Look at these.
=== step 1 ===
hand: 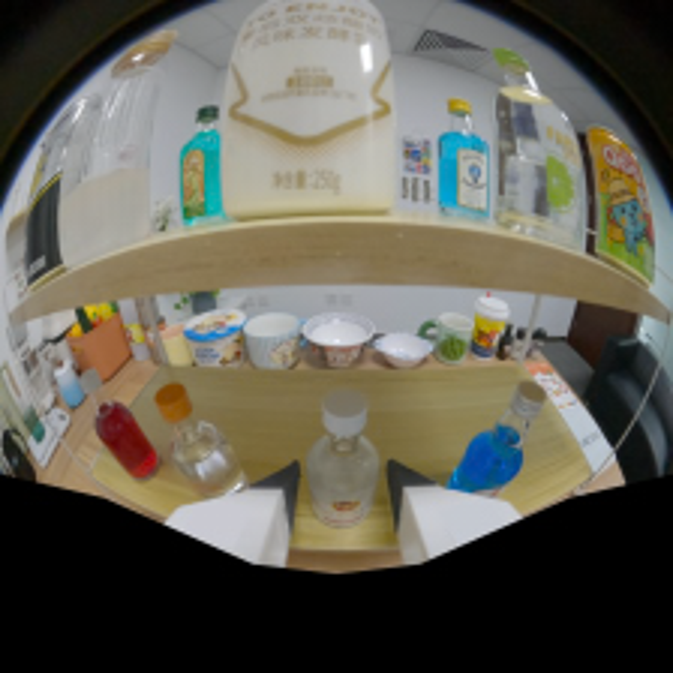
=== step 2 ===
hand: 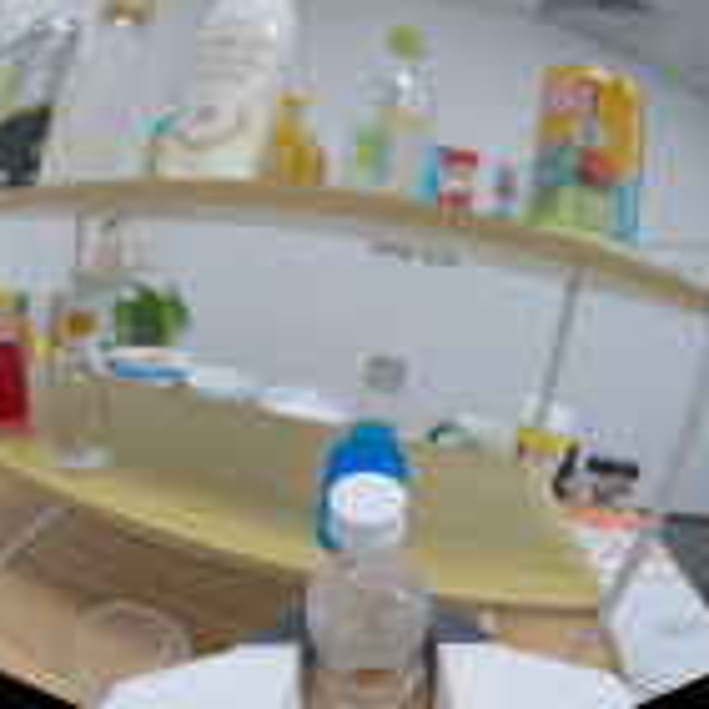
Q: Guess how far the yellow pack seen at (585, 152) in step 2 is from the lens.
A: 15.5 cm
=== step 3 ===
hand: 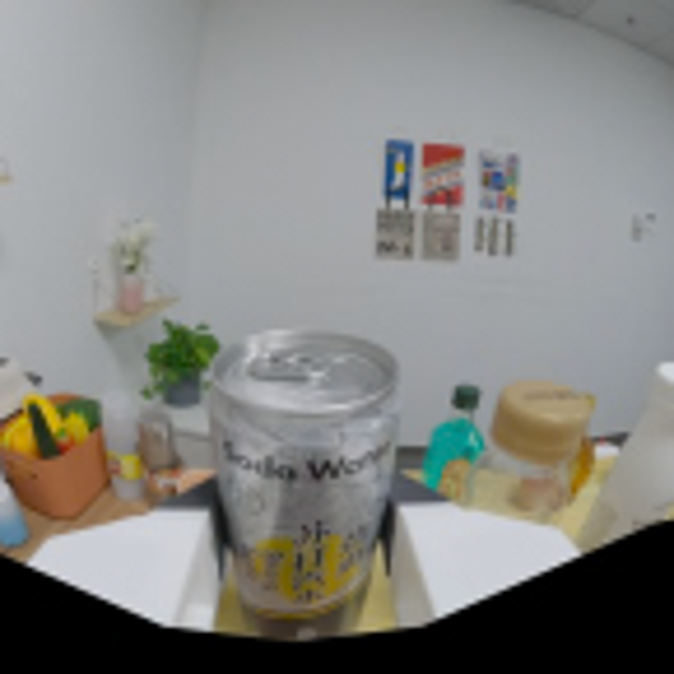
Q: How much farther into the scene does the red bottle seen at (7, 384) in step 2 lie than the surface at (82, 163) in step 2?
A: 3.9 cm
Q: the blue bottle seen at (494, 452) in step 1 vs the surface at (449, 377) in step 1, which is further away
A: the surface at (449, 377) in step 1
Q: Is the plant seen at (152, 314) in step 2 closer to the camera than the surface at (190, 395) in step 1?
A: no
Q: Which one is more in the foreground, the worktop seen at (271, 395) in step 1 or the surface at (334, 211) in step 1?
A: the surface at (334, 211) in step 1
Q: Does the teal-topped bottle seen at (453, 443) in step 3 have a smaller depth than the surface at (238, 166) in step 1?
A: no
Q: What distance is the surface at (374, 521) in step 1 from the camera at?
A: 13.8 cm
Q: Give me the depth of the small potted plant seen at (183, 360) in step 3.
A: 131.3 cm
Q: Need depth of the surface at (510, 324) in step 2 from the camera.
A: 193.4 cm
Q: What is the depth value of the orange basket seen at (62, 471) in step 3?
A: 51.9 cm
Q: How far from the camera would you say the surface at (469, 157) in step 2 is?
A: 180.4 cm
